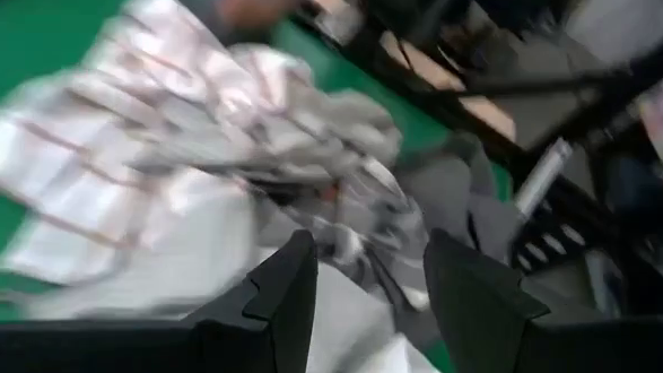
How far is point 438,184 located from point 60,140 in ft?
1.260

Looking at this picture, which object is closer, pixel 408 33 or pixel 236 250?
pixel 236 250

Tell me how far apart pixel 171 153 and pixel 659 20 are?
5.359 metres

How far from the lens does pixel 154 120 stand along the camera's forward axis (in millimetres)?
377

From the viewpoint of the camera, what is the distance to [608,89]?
523 millimetres

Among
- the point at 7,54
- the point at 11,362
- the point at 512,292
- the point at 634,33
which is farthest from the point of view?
the point at 634,33

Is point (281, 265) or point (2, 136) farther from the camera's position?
point (2, 136)

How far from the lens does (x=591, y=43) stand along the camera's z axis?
4.227 m

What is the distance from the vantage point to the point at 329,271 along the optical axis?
0.305 m

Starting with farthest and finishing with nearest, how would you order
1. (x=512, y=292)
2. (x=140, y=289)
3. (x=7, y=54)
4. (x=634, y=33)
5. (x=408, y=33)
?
(x=634, y=33) → (x=408, y=33) → (x=7, y=54) → (x=140, y=289) → (x=512, y=292)

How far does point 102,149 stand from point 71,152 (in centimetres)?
2.4

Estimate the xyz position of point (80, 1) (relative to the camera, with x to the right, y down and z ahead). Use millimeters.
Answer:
(-313, -231, 454)

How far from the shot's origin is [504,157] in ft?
2.202

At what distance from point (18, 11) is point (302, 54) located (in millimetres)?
354

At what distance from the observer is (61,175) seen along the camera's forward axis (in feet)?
1.004

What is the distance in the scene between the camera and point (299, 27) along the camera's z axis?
632 mm

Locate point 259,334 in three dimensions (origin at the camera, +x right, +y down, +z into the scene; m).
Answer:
(-0.010, 0.021, 0.053)

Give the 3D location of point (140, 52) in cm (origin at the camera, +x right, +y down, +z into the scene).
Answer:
(-20.7, -14.5, 39.5)

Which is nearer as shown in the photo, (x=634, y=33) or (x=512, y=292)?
(x=512, y=292)

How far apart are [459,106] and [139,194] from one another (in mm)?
545

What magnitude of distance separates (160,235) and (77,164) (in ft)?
0.366

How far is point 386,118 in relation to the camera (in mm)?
513

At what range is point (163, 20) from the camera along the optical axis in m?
0.415
